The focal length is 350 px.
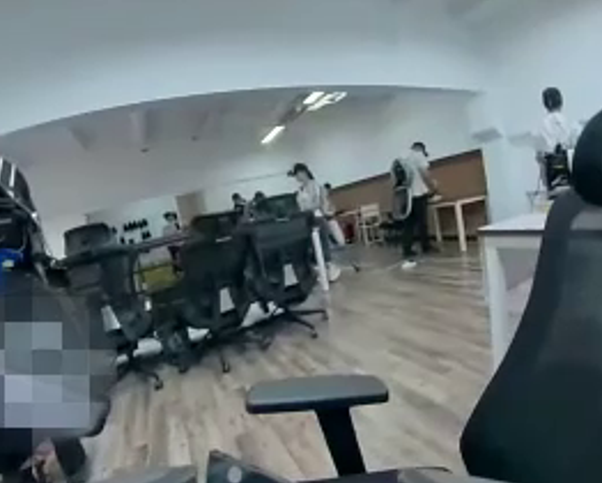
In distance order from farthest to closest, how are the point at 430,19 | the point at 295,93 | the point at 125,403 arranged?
the point at 430,19, the point at 295,93, the point at 125,403

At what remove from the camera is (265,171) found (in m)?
5.394

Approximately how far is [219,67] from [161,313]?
226.6cm

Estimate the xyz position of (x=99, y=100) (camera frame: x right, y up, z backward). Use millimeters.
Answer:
(-1681, 1248, -2647)

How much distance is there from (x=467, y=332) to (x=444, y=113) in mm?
4255

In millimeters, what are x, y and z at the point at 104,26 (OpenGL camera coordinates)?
(-1706, 1970, -2648)

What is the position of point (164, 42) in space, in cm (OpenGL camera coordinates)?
(-121.0, 183.6, -287.2)

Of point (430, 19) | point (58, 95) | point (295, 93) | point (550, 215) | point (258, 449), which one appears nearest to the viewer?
point (550, 215)

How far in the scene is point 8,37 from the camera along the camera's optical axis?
230.0cm

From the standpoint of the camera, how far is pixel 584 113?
3.296m

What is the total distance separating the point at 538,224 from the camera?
1.180 m

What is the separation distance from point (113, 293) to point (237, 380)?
100.7 cm

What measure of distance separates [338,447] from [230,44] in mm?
3482

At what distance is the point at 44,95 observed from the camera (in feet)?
8.072

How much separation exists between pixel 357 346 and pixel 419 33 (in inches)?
154.33

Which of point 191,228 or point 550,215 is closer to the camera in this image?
point 550,215

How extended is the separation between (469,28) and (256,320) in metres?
4.850

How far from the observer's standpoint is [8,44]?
7.561 feet

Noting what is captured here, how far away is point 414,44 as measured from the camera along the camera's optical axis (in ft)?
13.037

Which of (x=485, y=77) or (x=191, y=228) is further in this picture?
(x=485, y=77)

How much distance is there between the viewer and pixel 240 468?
1.055ft

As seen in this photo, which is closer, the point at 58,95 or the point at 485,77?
the point at 58,95

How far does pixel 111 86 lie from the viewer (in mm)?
2688
